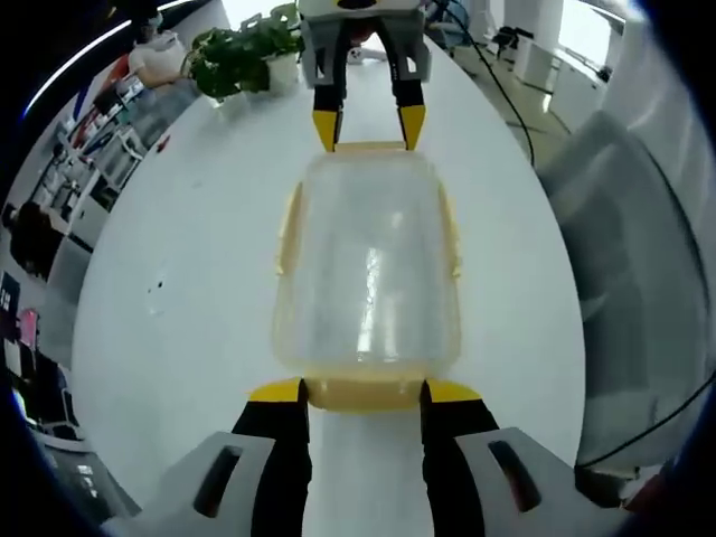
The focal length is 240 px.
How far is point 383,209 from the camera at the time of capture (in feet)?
0.744

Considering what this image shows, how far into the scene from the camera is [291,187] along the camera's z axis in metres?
0.313

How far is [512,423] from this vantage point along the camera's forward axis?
6.43 inches

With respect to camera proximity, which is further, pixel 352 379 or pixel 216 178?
pixel 216 178

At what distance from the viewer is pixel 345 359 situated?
178mm

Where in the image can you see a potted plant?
(241,54)

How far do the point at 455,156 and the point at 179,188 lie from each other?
0.537 metres

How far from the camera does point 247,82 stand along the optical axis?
40.9 cm

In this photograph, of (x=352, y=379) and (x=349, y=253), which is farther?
(x=349, y=253)

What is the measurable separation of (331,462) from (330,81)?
332 millimetres

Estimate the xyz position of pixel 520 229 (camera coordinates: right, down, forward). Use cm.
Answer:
(19.5, -5.0, 24.8)

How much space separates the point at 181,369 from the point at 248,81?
640 millimetres

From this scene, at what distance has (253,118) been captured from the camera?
44.5cm

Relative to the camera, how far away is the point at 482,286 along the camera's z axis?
0.742 ft

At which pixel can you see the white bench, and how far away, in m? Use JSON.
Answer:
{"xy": [190, 302], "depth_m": 0.256}

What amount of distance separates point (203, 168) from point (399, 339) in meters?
0.500

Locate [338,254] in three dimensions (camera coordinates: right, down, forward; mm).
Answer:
(-23, -14, 215)

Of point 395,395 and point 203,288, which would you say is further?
point 203,288

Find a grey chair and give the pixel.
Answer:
(627, 269)

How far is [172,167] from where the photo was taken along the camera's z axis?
42.8cm
